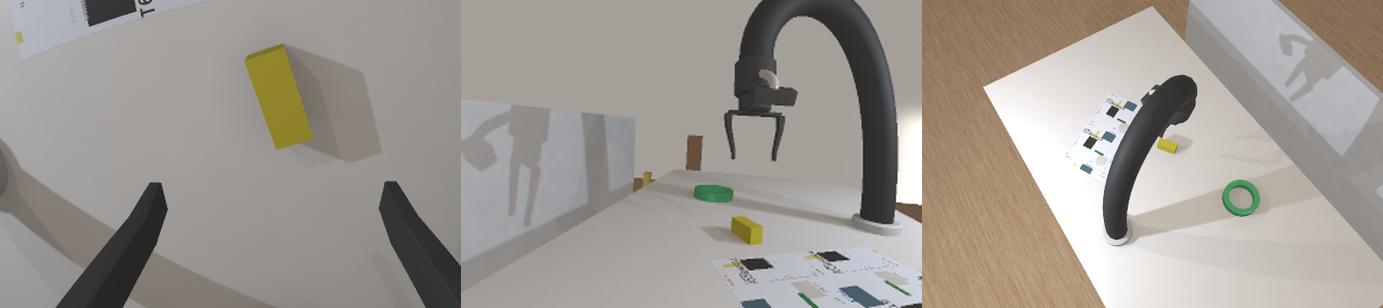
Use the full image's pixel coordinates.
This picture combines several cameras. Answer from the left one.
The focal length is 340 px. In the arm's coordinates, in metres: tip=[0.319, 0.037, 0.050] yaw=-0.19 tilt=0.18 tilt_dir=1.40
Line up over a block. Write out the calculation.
Block: at (278, 96)
Spot straight below the gripper: (273, 103)
Gap right in the image ≈ 0.003 m
Gap up in the image ≈ 0.005 m
Image right, in the arm's axes = (cos(yaw), sin(yaw)) = (cos(-0.19), sin(-0.19)) = (0.982, -0.189)
Image up, in the arm's axes = (-sin(yaw), cos(yaw)) = (0.189, 0.982)
Move = gap right × image right + gap up × image up = 0.003 × (0.982, -0.189) + 0.005 × (0.189, 0.982) = (0.004, 0.004) m
Goal = tip + move = (0.319, 0.037) + (0.004, 0.004) = (0.323, 0.041) m
Length of the move = √(0.004² + 0.004²) = 0.006 m
Already lined up (within 0.02 m)? 0.006 < 0.02, so yes
